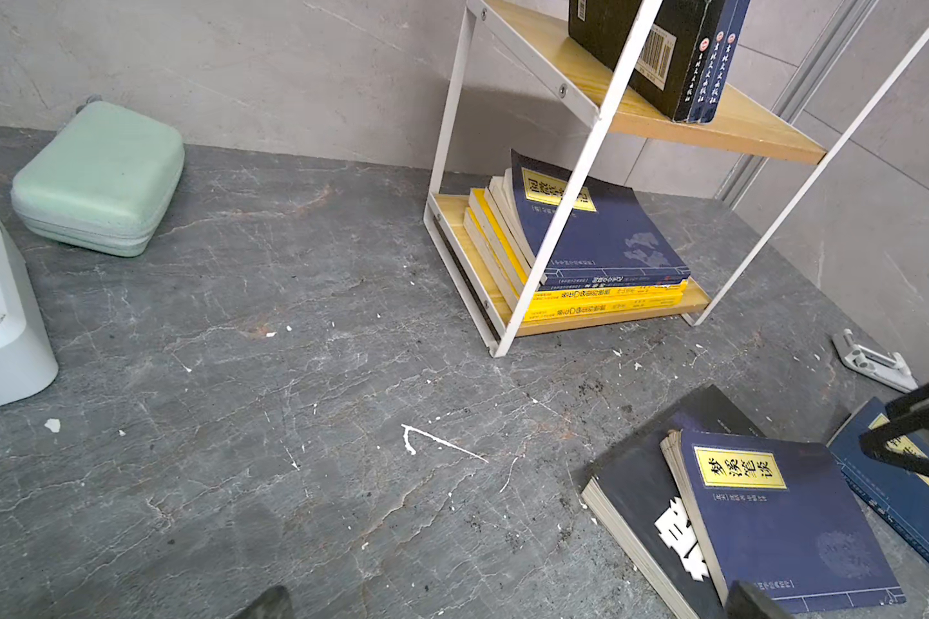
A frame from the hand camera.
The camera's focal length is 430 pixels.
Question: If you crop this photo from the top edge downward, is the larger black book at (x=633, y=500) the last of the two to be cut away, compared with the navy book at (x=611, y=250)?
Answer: yes

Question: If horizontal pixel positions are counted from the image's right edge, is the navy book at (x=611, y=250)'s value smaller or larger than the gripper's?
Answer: smaller

